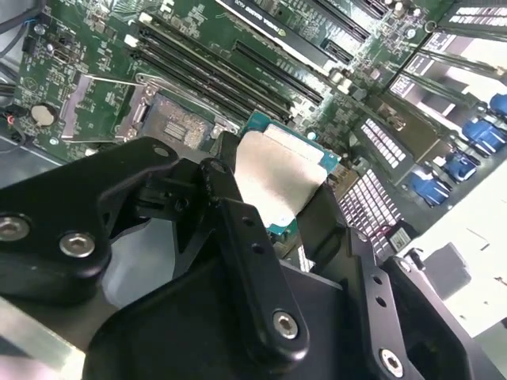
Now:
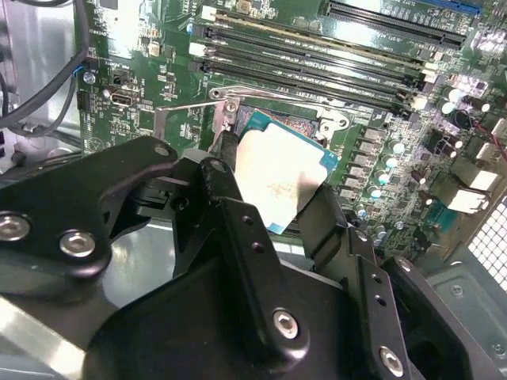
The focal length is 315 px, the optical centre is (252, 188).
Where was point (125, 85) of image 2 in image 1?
[69, 45]
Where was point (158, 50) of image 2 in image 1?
[102, 29]
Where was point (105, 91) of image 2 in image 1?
[49, 45]
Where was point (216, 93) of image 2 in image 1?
[142, 77]
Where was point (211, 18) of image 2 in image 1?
[146, 23]
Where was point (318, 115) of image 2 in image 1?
[216, 118]
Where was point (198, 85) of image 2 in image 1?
[128, 67]
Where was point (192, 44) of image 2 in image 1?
[127, 36]
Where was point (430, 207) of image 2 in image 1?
hidden
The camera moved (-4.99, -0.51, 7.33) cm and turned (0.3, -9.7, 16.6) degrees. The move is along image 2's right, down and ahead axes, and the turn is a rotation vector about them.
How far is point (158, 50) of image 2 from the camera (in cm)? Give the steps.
Same point in image 1: (102, 29)
Lens distortion: small
Without the rotation = (102, 29) rotated by (-0.3, 9.7, -16.6) degrees = (128, 81)
Shift in y = 81 − 50 = 31 px
Pixels from centre = 81 − 188 = -107 px
Depth = (focal length × move down − pixels from centre × move ahead) / shift = (315 × (-0.51) − (-107) × 7.33) / 31 = (-160.65 − (-784.31)) / 31 = 623.66 / 31 = 20.1 cm
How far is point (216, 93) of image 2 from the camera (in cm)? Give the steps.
Same point in image 1: (142, 77)
Lens distortion: small
Without the rotation = (142, 77) rotated by (-0.3, 9.7, -16.6) degrees = (173, 111)
Shift in x = 173 − 216 = -43 px
Pixels from centre = 173 − 252 = -79 px
Depth = (focal length × move right − pixels from centre × move ahead) / shift = (315 × (-4.99) − (-79) × 7.33) / (-43) = (-1571.85 − (-579.07)) / (-43) = -992.78 / (-43) = 23.1 cm
